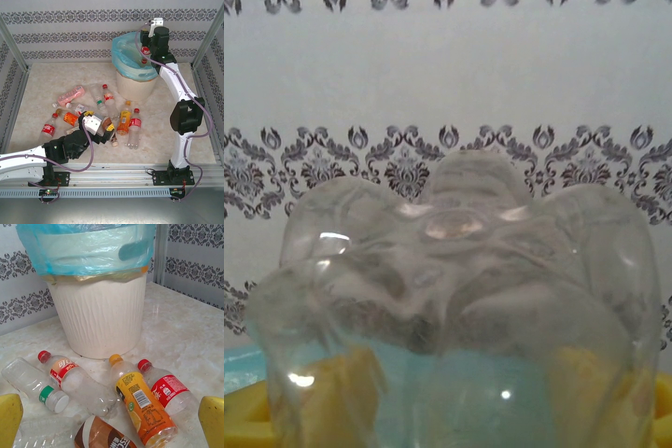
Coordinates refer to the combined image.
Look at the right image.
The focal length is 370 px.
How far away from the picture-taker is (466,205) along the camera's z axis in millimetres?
252

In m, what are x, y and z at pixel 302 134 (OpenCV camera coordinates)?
(-0.096, -0.059, 0.243)

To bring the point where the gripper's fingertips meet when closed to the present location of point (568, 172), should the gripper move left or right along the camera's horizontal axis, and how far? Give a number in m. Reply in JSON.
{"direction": "right", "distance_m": 0.076}

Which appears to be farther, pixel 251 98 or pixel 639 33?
pixel 251 98

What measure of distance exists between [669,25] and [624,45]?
2.3 cm

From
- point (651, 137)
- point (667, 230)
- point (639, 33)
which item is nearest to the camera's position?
point (639, 33)

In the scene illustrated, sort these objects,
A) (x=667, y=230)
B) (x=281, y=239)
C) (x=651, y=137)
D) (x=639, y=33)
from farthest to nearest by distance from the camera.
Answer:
(x=281, y=239) → (x=667, y=230) → (x=651, y=137) → (x=639, y=33)

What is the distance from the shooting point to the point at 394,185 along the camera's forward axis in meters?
0.26

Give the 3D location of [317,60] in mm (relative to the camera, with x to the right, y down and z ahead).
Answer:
(-77, -96, 217)

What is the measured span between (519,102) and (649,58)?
7.4 cm

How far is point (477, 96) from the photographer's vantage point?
22.0cm

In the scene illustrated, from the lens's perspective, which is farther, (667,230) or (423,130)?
(667,230)

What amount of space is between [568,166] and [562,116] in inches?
1.33

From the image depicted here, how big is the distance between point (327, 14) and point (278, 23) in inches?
1.16

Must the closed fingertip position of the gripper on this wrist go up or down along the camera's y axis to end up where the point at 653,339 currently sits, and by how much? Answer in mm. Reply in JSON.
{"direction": "down", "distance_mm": 59}

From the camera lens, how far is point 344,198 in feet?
0.84

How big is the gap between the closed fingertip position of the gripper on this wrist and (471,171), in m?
0.17

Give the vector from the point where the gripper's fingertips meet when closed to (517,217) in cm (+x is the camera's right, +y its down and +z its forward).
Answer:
(4.5, -4.0, 16.1)

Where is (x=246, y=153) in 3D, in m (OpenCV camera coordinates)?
(-0.139, -0.048, 0.254)

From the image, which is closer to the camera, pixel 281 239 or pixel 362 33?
pixel 362 33

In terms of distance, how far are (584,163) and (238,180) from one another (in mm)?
241

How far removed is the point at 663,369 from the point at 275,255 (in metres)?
0.36

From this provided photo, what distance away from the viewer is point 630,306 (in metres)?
0.28

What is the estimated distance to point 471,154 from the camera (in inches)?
9.38

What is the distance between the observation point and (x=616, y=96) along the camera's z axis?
0.21 m

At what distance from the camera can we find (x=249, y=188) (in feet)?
0.88

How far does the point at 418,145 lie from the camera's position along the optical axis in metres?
0.24
